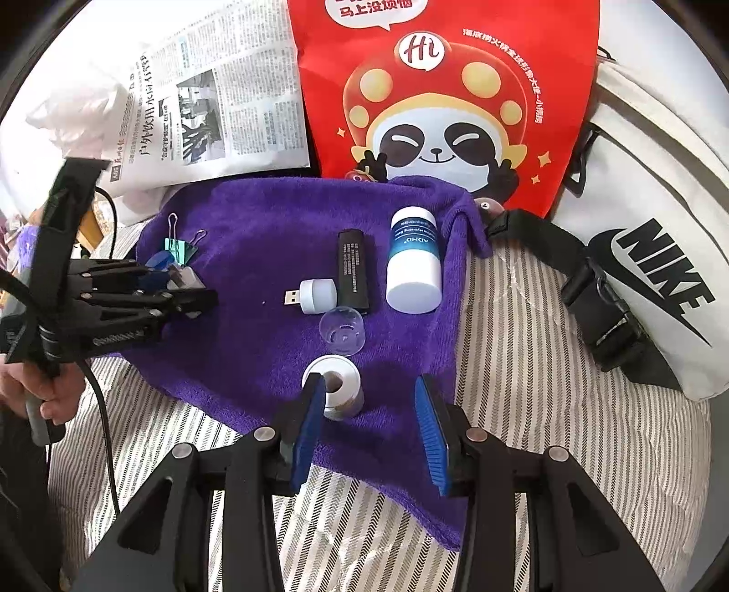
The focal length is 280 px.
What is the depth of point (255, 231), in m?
0.254
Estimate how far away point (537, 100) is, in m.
0.132
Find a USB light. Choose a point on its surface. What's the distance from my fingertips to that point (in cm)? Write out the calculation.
Where the fingertips would meet: pixel (371, 386), depth ≈ 12.9 cm
USB light: pixel (315, 296), depth ≈ 17.9 cm
Ahead = object depth − fingertip depth = 17.9 − 12.9 = 5.0 cm
Right of the fingertips ≈ -3.6 cm
Down from the fingertips ≈ -4.4 cm
Straight-line distance = √(ahead² + right² + down²) = √(5.0² + (-3.6)² + (-4.4)²) = 7.6 cm
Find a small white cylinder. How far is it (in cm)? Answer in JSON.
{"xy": [335, 387], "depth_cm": 13.6}
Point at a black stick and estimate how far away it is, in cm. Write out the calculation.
Pixel: (353, 271)
Edge pixels: (337, 272), (366, 270)
Size in pixels = √((366 − 337)² + (272 − 270)²) = 29 px
Physical size ≈ 2.0 cm
Distance = focal length × physical size / size in pixels = 280 × 2.0 / 29 = 19.3 cm
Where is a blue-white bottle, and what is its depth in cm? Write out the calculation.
Pixel: (415, 267)
Edge pixels: (388, 260), (440, 260)
Size in pixels = 440 − 388 = 52 px
Physical size ≈ 3.4 cm
Distance = focal length × physical size / size in pixels = 280 × 3.4 / 52 = 18.3 cm
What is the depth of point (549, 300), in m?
0.192
